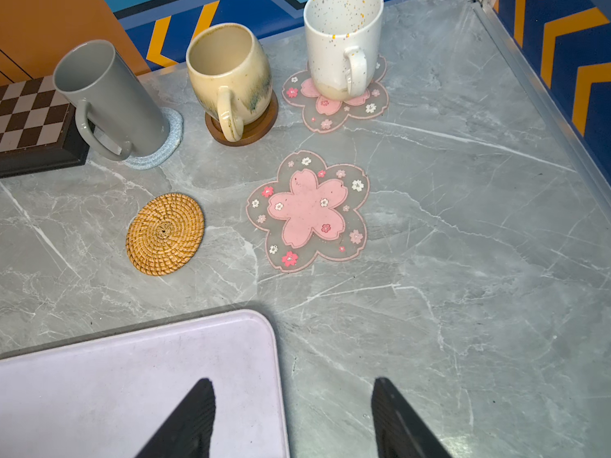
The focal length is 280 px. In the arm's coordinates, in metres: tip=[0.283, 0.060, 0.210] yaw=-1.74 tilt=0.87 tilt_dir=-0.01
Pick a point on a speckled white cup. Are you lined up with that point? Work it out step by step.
Speckled white cup: at (341, 19)
Going straight down, the gripper lands at: (331, 371)
Error right in the picture ≈ 0.032 m
Error up in the picture ≈ 0.393 m
Picture right, in the arm's axes = (cos(yaw), sin(yaw)) = (cos(-1.74), sin(-1.74)) = (-0.168, -0.986)
Picture up, in the arm's axes = (-sin(yaw), cos(yaw)) = (0.986, -0.168)
Move = error right * picture right + error up * picture up = 0.032 * (-0.168, -0.986) + 0.393 * (0.986, -0.168) = (0.382, -0.098) m
New position = tip + move = (0.283, 0.060) + (0.382, -0.098) = (0.665, -0.038) m
Distance to move = sqrt(0.382^2 + (-0.098)^2) = 0.394 m
Lined up (within 0.02 m)? 0.394 >= 0.02, so no
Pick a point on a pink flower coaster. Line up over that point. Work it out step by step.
Pink flower coaster: at (305, 206)
Going straight down, the gripper lands at: (331, 371)
Error right in the picture ≈ -0.025 m
Error up in the picture ≈ 0.173 m
Picture right, in the arm's axes = (cos(yaw), sin(yaw)) = (cos(-1.74), sin(-1.74)) = (-0.168, -0.986)
Picture up, in the arm's axes = (-sin(yaw), cos(yaw)) = (0.986, -0.168)
Move = error right * picture right + error up * picture up = -0.025 * (-0.168, -0.986) + 0.173 * (0.986, -0.168) = (0.175, -0.004) m
New position = tip + move = (0.283, 0.060) + (0.175, -0.004) = (0.458, 0.056) m
Distance to move = sqrt(0.175^2 + (-0.004)^2) = 0.175 m
Lined up to begin with (within 0.02 m)? 0.175 >= 0.02, so no
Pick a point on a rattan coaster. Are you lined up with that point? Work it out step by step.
Rattan coaster: at (166, 229)
Going straight down, the gripper lands at: (331, 371)
Error right in the picture ≈ -0.207 m
Error up in the picture ≈ 0.155 m
Picture right, in the arm's axes = (cos(yaw), sin(yaw)) = (cos(-1.74), sin(-1.74)) = (-0.168, -0.986)
Picture up, in the arm's axes = (-sin(yaw), cos(yaw)) = (0.986, -0.168)
Move = error right * picture right + error up * picture up = -0.207 * (-0.168, -0.986) + 0.155 * (0.986, -0.168) = (0.188, 0.178) m
New position = tip + move = (0.283, 0.060) + (0.188, 0.178) = (0.471, 0.238) m
Distance to move = sqrt(0.188^2 + 0.178^2) = 0.259 m
Lined up (within 0.02 m)? 0.259 >= 0.02, so no
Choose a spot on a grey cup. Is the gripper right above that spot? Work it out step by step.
Grey cup: at (130, 119)
Going straight down, the gripper lands at: (331, 371)
Error right in the picture ≈ -0.243 m
Error up in the picture ≈ 0.275 m
Picture right, in the arm's axes = (cos(yaw), sin(yaw)) = (cos(-1.74), sin(-1.74)) = (-0.168, -0.986)
Picture up, in the arm's axes = (-sin(yaw), cos(yaw)) = (0.986, -0.168)
Move = error right * picture right + error up * picture up = -0.243 * (-0.168, -0.986) + 0.275 * (0.986, -0.168) = (0.312, 0.193) m
New position = tip + move = (0.283, 0.060) + (0.312, 0.193) = (0.595, 0.253) m
Distance to move = sqrt(0.312^2 + 0.193^2) = 0.367 m
Lined up (within 0.02 m)? 0.367 >= 0.02, so no
